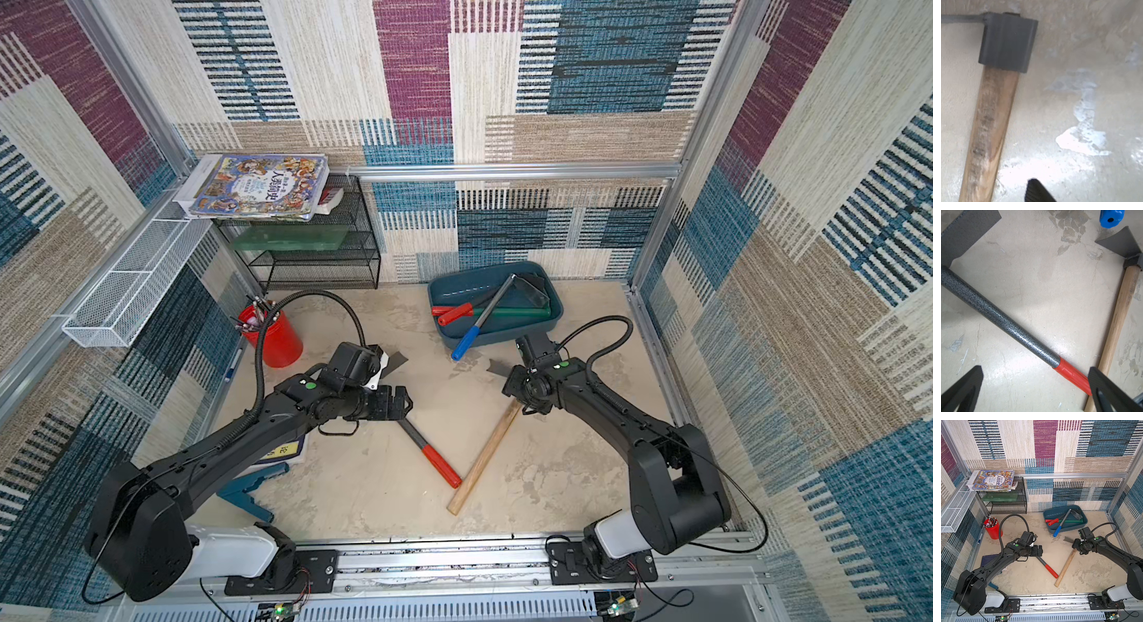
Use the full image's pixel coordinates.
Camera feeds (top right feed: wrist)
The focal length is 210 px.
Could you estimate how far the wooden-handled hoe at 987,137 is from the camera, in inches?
Roughly 5.7 inches.
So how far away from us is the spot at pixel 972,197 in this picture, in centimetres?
Around 15.7 centimetres.
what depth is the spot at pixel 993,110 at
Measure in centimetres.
Its depth is about 13.9 centimetres.
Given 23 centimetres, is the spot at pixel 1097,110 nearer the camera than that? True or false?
True
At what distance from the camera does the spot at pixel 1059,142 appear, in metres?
Estimated at 0.172 metres.
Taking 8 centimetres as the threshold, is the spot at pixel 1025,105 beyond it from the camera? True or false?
True
